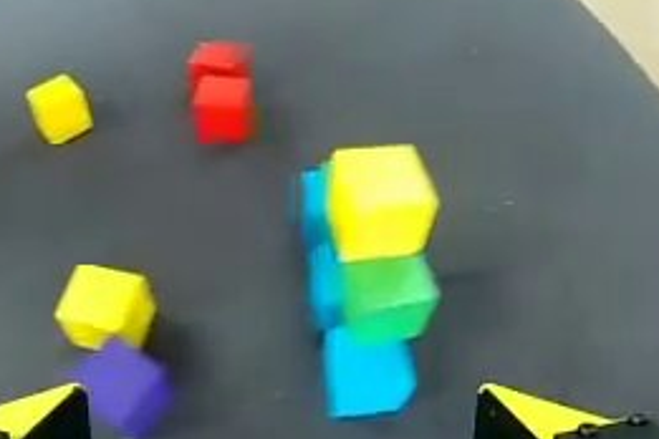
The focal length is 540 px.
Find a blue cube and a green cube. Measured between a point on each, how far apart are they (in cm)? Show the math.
Blue cube: at (367, 377), depth ≈ 20.3 cm
Green cube: at (390, 293), depth ≈ 19.3 cm
Gap in the image plane ≈ 3.6 cm
Depth gap = 20.3 - 19.3 = 1.0 cm
Straight-line distance = sqrt(gap in the image plane^2 + depth gap^2) = sqrt(3.6^2 + 1.0^2) = 3.7 cm
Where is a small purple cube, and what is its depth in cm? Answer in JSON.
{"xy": [124, 382], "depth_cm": 19.4}
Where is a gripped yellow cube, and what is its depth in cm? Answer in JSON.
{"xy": [59, 104], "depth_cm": 31.6}
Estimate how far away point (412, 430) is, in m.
0.215
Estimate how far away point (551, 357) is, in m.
0.238
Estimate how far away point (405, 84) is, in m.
0.381
